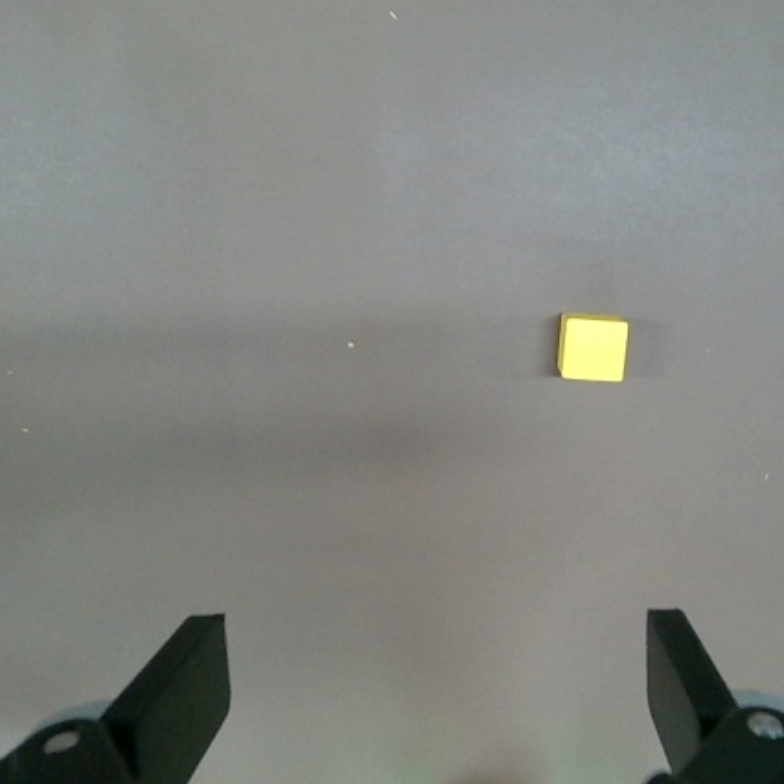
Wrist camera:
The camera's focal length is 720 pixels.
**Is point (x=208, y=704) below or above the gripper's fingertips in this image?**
below

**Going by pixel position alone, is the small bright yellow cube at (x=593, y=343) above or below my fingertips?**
above

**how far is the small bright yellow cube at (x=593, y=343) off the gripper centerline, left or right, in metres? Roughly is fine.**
0.10 m to the right

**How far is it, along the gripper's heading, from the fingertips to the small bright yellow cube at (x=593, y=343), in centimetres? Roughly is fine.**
42 cm

